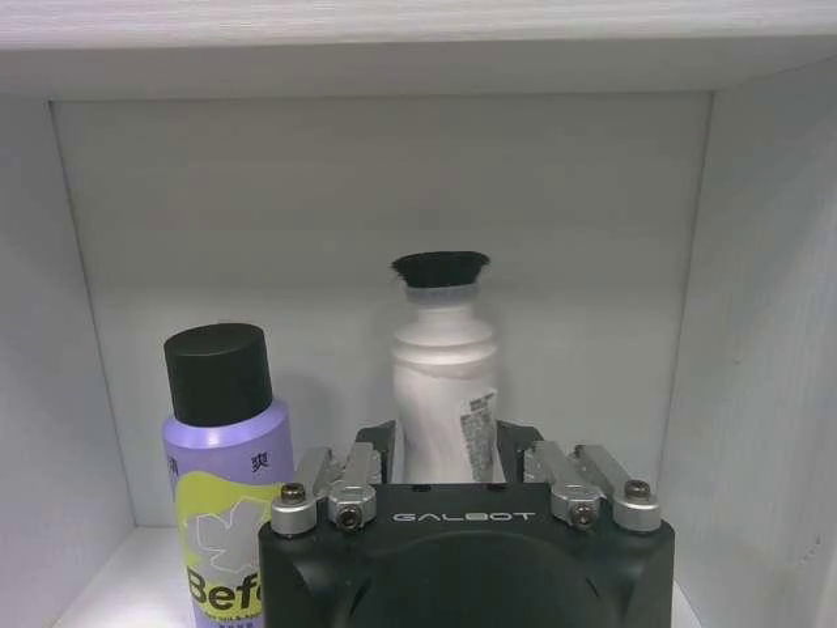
**Question:** Jaw opening for the black cap @ <219, 376>?
**Answer:** 3.2 centimeters

